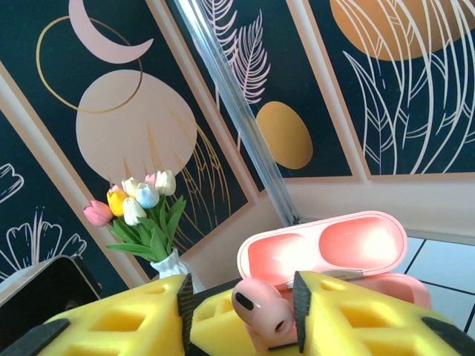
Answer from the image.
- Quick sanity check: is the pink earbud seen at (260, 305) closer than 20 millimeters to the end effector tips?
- Yes.
